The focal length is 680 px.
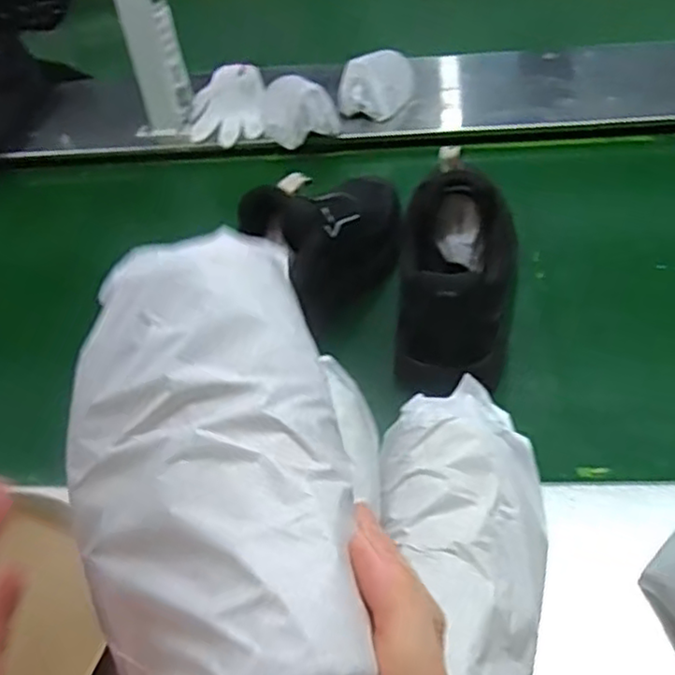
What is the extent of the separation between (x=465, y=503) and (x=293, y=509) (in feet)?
0.673

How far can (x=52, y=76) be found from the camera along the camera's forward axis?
1125 mm

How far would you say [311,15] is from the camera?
2092mm

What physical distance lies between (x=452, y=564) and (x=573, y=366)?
13.82 inches

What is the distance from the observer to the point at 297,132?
90.6 cm

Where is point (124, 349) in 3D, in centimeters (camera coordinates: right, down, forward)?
(-7.5, 0.4, 23.8)

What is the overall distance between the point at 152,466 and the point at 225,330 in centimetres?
5.3

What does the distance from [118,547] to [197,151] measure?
2.687ft

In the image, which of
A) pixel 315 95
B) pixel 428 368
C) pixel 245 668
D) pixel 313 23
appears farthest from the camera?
pixel 313 23

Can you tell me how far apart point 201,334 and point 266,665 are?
0.113 m

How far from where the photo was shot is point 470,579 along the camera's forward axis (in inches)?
13.46

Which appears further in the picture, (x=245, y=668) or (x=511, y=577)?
(x=511, y=577)

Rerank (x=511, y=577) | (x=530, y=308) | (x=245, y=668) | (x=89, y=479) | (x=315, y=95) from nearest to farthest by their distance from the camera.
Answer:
(x=245, y=668), (x=89, y=479), (x=511, y=577), (x=530, y=308), (x=315, y=95)

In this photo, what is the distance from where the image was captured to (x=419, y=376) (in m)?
0.635

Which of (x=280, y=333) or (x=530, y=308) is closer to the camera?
(x=280, y=333)

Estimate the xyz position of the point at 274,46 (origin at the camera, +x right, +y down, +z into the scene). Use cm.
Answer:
(-19.8, -91.2, 212.8)

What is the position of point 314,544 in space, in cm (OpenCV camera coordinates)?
(-0.6, 5.6, 18.3)

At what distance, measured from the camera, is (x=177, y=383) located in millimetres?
224

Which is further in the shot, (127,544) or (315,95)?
(315,95)

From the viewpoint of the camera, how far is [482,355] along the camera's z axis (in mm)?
587

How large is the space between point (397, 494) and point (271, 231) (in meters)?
0.319

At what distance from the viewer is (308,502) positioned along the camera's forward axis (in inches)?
7.62

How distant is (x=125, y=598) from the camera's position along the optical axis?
20.4 centimetres
